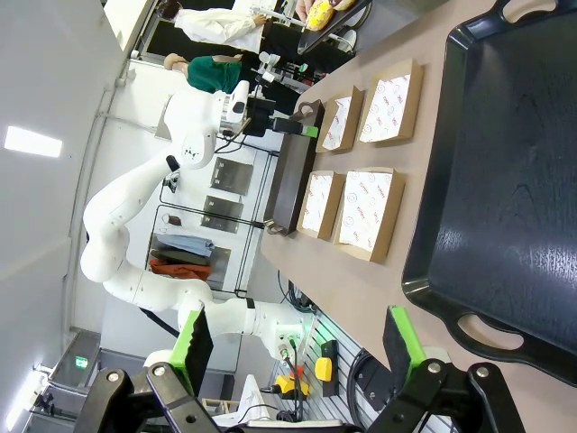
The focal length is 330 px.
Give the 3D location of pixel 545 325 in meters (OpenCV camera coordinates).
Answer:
(0.222, 0.089, 0.217)

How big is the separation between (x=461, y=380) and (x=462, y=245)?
11.34 inches

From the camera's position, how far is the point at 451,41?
37.2cm

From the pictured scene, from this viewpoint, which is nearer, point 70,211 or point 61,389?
point 61,389

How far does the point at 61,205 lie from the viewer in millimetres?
2905

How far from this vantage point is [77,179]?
321.4cm

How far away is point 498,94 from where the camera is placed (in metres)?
0.31

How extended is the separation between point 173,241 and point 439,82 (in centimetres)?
401.8

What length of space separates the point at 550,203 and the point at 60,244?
400.5 cm

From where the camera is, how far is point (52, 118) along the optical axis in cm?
223.8

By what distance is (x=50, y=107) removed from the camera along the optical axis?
2120mm

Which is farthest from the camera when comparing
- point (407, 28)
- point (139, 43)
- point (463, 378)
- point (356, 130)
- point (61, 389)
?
point (139, 43)

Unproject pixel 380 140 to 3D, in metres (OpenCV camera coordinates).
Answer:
(0.146, -0.140, 0.525)

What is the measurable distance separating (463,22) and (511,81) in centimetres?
12.9

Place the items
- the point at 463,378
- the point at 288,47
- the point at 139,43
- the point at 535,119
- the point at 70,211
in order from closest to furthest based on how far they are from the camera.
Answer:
the point at 463,378
the point at 535,119
the point at 288,47
the point at 70,211
the point at 139,43

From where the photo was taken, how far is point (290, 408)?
0.89m

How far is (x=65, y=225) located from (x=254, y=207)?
2.44 metres

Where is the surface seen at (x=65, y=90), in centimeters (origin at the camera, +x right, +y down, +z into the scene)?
(-207.4, -121.3, 229.8)

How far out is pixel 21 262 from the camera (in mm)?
2152

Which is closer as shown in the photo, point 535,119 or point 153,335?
point 535,119

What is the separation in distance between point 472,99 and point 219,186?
4061 millimetres

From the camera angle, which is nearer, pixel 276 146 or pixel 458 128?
pixel 458 128

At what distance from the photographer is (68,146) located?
273.1 centimetres
